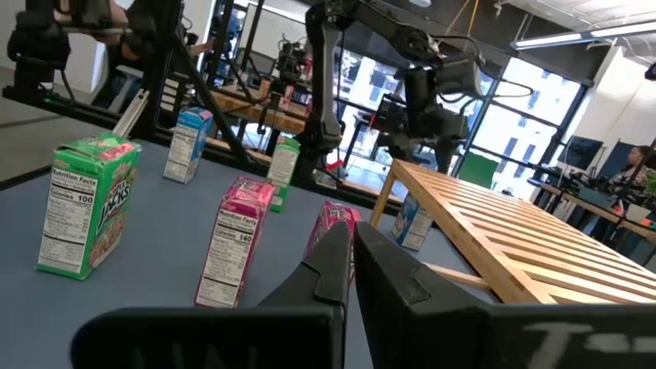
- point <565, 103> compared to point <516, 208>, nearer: Point <516, 208>
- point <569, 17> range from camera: 387 centimeters
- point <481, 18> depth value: 417 centimeters
